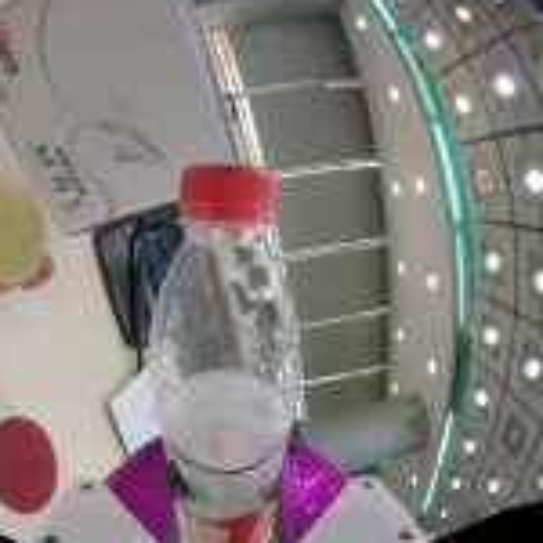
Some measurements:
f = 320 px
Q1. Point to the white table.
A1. (92,363)

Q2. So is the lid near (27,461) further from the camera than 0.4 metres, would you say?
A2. No.

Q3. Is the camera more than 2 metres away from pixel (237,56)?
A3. Yes.

